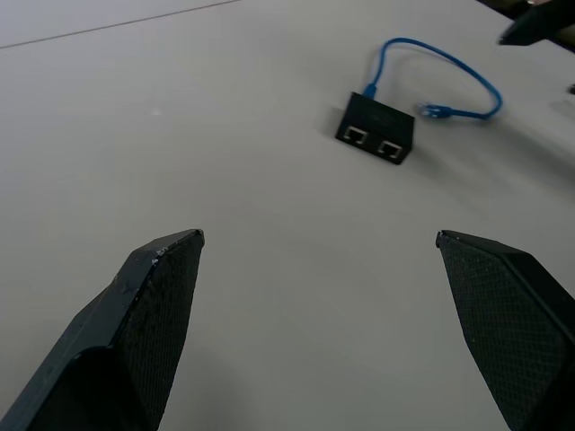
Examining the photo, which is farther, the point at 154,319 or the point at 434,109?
the point at 434,109

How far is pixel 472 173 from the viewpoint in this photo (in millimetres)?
265

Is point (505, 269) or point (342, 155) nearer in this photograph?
point (505, 269)

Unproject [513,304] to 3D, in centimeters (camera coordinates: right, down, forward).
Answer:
(4.4, 1.7, 6.8)

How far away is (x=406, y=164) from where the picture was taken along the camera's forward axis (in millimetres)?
249

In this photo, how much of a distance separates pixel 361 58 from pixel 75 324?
0.32 metres

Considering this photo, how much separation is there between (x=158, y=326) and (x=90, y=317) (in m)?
0.01

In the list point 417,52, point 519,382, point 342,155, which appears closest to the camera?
point 519,382

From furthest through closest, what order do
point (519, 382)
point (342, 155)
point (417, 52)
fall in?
point (417, 52)
point (342, 155)
point (519, 382)

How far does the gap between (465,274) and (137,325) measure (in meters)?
0.07

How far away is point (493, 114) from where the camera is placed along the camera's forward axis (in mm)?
335

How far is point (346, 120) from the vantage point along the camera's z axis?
23.2 cm

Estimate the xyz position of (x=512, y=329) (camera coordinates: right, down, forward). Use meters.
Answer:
(0.044, 0.022, 0.069)

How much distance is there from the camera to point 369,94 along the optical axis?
10.62 inches

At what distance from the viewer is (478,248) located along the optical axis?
79 millimetres

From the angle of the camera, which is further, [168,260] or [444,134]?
[444,134]

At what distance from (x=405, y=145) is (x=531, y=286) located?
0.598ft

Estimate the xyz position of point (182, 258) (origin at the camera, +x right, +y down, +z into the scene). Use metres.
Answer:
(-0.025, 0.010, 0.083)

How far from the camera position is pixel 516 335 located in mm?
67

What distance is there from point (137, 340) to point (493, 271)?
7.1cm

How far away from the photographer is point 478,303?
0.08 meters

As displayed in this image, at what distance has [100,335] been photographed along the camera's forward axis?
56mm
